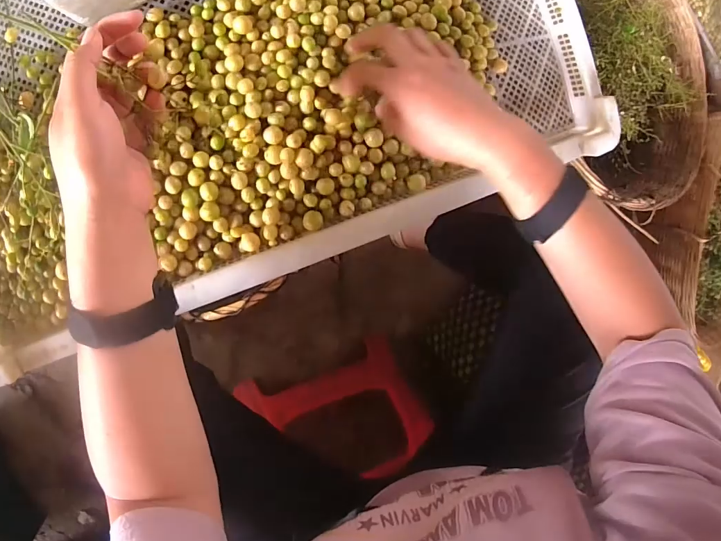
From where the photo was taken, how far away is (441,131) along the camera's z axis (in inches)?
12.17

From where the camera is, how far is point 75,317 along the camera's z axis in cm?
21.9

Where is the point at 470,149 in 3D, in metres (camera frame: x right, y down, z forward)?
(0.084, -0.089, 0.306)

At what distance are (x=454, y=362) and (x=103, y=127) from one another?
2.854 ft

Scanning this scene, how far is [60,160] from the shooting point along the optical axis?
0.186 meters

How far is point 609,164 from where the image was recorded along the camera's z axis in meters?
0.714

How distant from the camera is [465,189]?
420 millimetres

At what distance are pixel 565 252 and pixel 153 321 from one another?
0.993 feet

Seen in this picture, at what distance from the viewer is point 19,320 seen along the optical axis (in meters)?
0.347

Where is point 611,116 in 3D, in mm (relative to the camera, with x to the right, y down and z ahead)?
(318, -179, 438)

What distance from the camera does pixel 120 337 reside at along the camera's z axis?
0.230m

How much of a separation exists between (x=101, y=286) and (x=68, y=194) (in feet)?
0.184

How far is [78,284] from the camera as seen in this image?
0.689 feet

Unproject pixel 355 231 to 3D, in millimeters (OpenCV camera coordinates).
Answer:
(-5, -37, 404)

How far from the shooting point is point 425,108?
307 millimetres

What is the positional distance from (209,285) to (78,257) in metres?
0.169

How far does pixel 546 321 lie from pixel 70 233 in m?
0.584

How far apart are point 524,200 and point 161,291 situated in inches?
10.44
